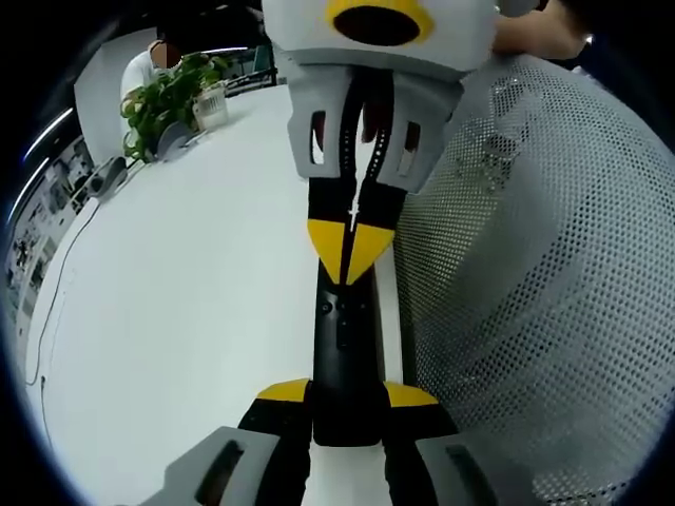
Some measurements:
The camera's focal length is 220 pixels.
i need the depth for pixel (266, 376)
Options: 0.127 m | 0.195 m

0.127 m

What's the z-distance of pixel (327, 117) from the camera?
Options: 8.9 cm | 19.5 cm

8.9 cm

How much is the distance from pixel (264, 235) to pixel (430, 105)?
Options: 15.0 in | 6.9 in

6.9 in

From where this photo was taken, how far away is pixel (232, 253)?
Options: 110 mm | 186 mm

186 mm

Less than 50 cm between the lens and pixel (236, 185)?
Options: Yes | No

Yes

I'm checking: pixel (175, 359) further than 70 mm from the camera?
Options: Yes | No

Yes

